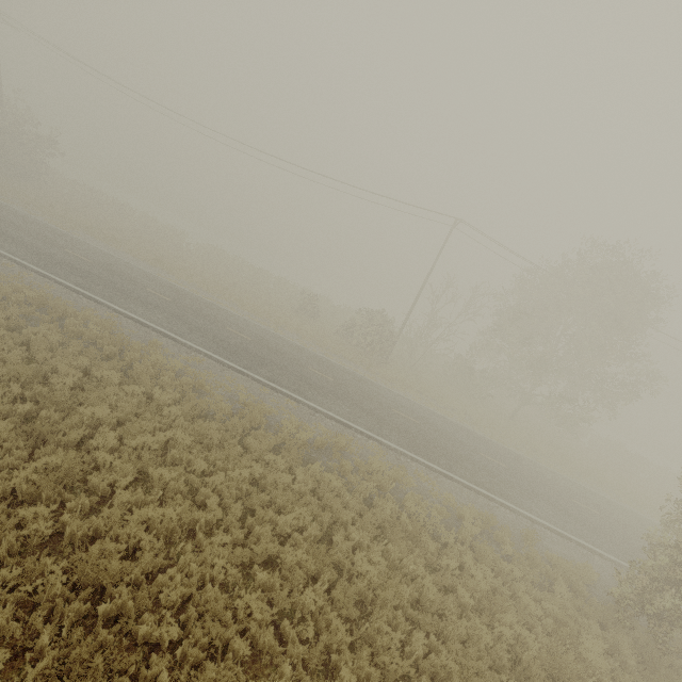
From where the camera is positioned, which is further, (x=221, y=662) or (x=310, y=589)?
(x=310, y=589)

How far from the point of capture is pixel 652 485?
27.7 meters

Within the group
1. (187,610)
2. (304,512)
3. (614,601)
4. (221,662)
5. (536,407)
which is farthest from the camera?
(536,407)

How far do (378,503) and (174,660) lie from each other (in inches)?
250

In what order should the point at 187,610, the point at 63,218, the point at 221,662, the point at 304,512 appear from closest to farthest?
the point at 221,662
the point at 187,610
the point at 304,512
the point at 63,218

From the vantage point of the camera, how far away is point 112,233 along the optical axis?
27.1m

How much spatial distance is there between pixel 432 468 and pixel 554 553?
503 centimetres

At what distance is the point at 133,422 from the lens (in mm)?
9383

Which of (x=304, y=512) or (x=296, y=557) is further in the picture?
(x=304, y=512)

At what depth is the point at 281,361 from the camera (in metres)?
17.5

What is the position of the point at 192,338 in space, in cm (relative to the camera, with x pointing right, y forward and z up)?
(-682, 1564, 12)

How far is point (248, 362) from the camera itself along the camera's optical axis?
15797 millimetres

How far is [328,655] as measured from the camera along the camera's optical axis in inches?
248

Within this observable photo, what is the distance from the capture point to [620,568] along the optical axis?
13.5m

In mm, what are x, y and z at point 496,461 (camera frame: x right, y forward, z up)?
(7971, 17531, -6218)

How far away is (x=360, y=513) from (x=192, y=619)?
5.57 m

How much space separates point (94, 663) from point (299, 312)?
27.1 m

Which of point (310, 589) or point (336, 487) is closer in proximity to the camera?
point (310, 589)

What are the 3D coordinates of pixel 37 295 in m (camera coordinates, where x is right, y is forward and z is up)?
(-10.96, 12.33, 1.64)

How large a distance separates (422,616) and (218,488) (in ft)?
18.1
